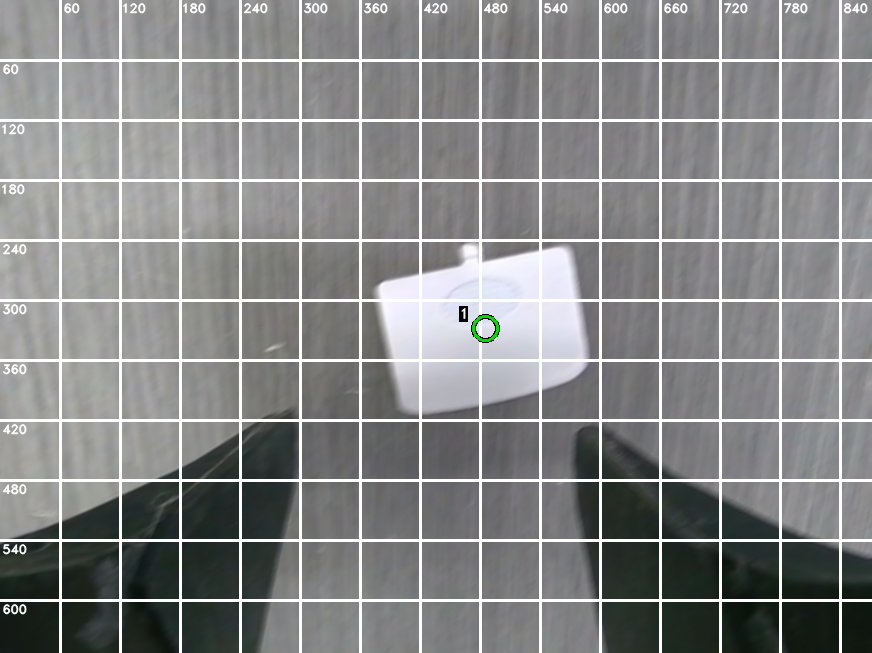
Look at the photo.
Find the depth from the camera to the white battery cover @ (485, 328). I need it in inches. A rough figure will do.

about 6 in

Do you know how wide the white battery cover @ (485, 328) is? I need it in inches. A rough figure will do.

about 2 in

